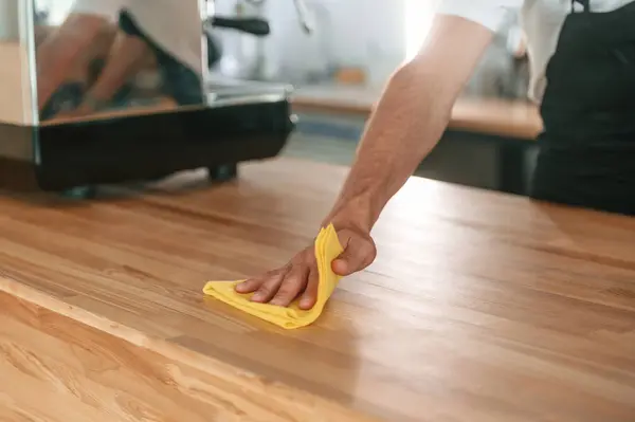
the yellow cleaning cloth @ column 292, row 311 further from lens than pixel column 544, row 70
Answer yes or no.

no

pixel column 561, row 90 further from lens than pixel column 325, row 344
Answer yes or no.

yes

how far pixel column 80, row 62 from the yellow cleaning cloth @ column 292, row 311

0.6 m

Tell me how far into the scene pixel column 80, row 62 sits, measured from the camera.

2.0 m

Based on this photo, what's the distance between pixel column 325, row 344 and pixel column 544, row 70?

1.0 m

